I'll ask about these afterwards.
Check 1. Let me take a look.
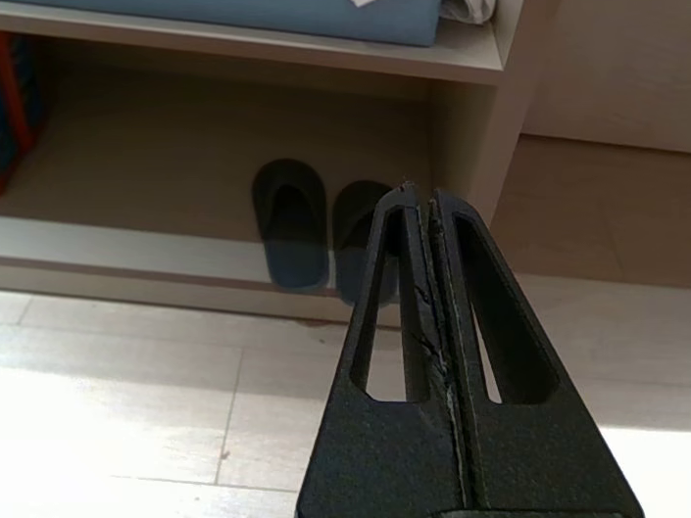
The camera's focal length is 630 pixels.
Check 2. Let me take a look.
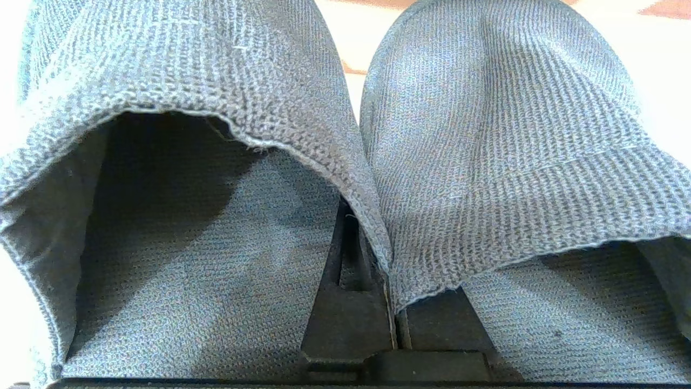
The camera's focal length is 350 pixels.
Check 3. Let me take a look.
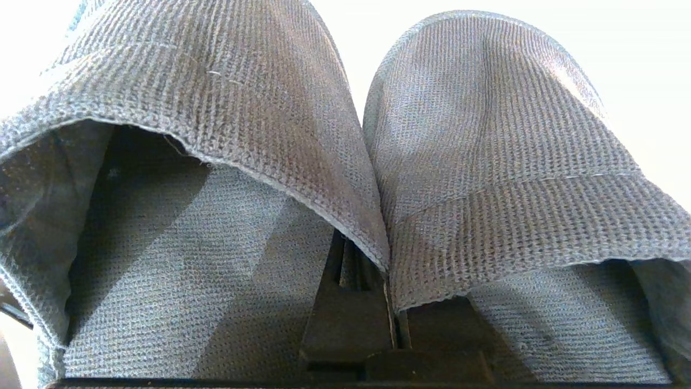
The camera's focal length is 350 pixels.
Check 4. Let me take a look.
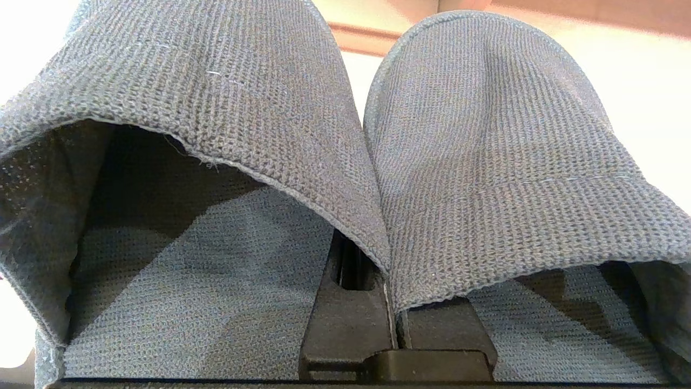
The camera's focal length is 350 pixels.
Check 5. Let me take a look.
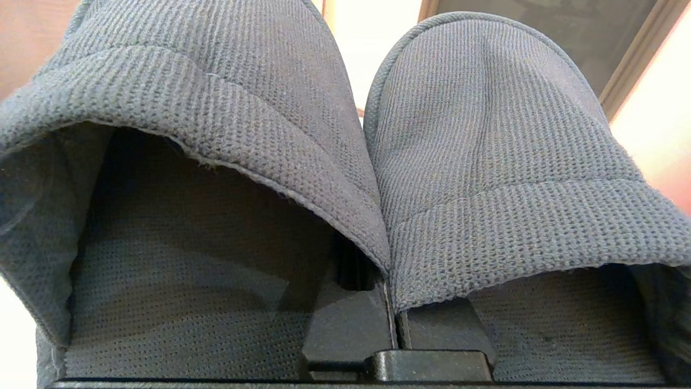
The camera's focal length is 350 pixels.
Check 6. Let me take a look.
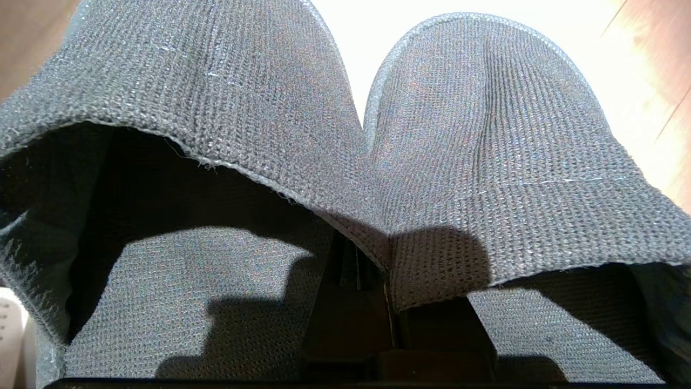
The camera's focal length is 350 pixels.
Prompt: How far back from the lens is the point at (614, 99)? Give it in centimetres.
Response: 62.6 cm.

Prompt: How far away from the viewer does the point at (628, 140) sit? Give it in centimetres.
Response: 62.6 cm.

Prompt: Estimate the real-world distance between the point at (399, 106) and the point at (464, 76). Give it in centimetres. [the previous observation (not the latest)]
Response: 2.5 cm.

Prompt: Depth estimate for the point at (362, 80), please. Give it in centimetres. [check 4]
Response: 57.5 cm.

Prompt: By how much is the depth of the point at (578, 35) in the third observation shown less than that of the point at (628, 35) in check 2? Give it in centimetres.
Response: 9.5 cm.

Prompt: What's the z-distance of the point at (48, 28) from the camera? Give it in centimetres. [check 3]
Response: 37.3 cm.

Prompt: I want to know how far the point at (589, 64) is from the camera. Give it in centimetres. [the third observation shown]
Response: 38.9 cm.

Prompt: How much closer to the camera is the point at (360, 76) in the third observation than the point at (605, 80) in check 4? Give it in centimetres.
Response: 24.9 cm.

